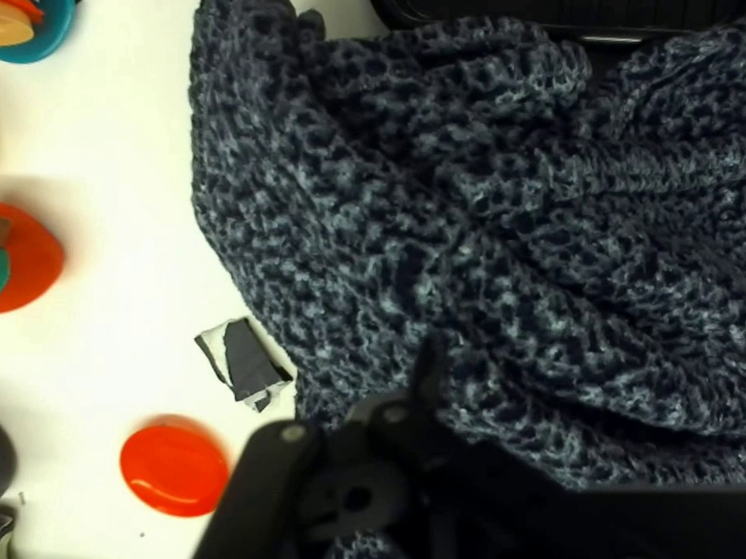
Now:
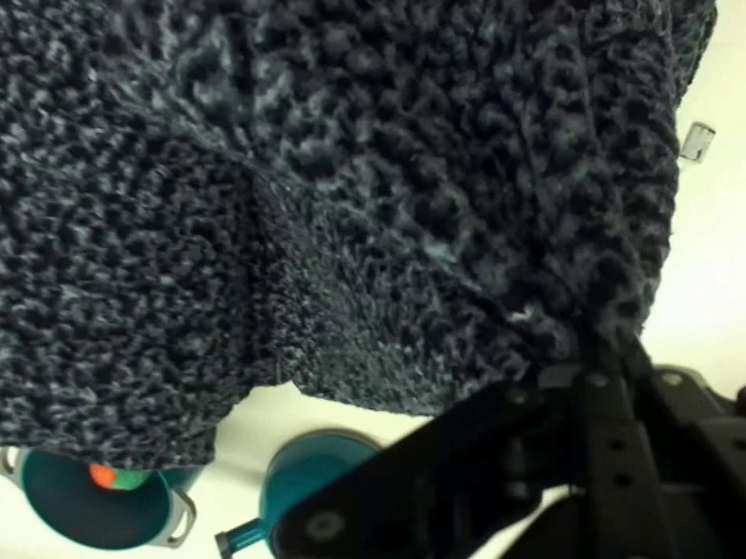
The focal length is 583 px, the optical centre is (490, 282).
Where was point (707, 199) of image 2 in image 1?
out of view
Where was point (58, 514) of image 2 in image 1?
out of view
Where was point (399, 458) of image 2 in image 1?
on the gripper
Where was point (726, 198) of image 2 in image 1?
out of view
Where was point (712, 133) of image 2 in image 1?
out of view
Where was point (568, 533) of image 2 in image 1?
on the gripper
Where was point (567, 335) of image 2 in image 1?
moved
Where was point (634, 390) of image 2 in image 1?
on the gripper
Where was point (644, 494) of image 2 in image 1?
on the gripper
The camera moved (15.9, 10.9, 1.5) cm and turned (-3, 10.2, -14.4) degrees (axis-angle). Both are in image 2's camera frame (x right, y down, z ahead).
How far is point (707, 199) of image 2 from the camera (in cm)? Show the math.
In image 1: out of view, so can't triangulate
Estimated depth ≈ 43.6 cm
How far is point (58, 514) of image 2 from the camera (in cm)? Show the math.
In image 1: out of view, so can't triangulate
Estimated depth ≈ 46.0 cm
